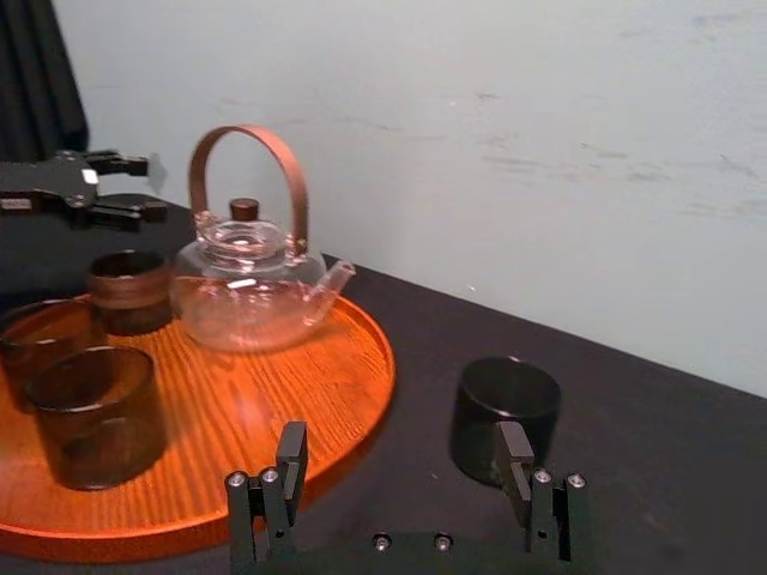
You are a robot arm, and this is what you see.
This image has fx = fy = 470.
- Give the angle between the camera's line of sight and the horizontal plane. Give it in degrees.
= 24
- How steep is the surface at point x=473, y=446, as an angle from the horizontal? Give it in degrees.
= 90
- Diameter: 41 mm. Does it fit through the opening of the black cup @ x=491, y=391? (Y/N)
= Y
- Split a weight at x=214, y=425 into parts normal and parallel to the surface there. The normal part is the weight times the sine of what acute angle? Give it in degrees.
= 89
